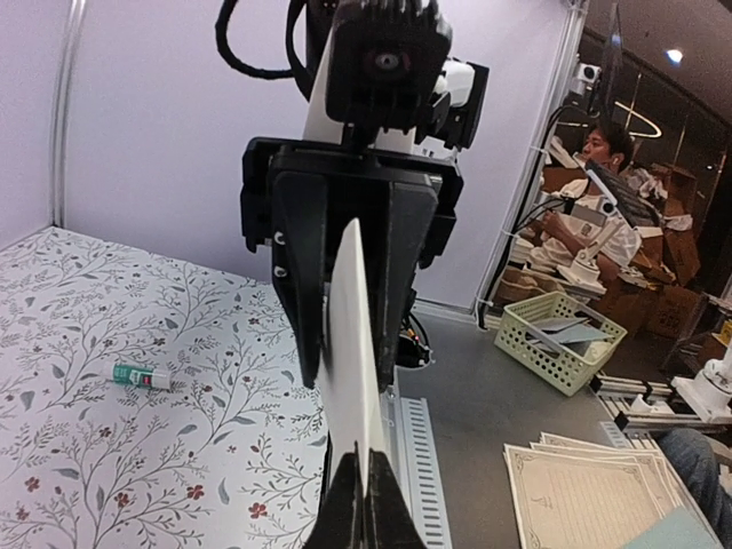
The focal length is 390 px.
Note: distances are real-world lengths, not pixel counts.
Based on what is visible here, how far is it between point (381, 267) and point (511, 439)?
0.468 metres

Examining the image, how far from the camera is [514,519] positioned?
358mm

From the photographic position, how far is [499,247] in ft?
2.552

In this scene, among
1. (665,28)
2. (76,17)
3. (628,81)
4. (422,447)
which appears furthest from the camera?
(628,81)

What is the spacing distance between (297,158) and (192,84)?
660 millimetres

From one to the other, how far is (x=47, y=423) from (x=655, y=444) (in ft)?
2.981

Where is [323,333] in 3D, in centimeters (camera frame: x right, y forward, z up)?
(-1.4, 14.0, -2.3)

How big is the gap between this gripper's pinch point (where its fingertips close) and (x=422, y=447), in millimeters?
396

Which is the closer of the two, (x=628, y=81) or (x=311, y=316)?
(x=311, y=316)

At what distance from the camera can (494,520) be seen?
35.3 cm

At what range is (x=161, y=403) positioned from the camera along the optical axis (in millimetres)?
399

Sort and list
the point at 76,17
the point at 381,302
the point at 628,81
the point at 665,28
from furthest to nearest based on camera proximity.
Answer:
1. the point at 628,81
2. the point at 665,28
3. the point at 76,17
4. the point at 381,302

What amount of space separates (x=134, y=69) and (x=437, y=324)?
81.9 cm

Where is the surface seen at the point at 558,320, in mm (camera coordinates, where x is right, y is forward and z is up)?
(426, 770, -112)

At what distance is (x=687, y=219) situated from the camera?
3.283 metres

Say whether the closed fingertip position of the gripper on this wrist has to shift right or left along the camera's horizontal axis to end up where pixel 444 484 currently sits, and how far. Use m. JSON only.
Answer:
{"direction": "right", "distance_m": 0.094}

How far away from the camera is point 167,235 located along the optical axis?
2.528 feet

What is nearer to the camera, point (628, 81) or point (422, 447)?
point (422, 447)

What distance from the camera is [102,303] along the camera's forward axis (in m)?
0.528

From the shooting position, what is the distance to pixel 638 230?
0.556 m

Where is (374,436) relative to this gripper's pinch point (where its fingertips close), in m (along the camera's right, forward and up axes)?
(0.002, -0.010, 0.013)

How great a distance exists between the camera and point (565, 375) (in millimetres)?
611

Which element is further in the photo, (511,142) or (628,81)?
(628,81)

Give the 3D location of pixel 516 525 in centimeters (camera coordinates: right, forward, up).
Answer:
(17.2, 34.9, -28.7)

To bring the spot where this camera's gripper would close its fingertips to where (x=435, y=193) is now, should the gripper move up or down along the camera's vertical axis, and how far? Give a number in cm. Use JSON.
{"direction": "up", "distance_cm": 8.4}

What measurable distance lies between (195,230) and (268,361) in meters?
0.387

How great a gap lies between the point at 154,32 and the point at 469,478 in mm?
931
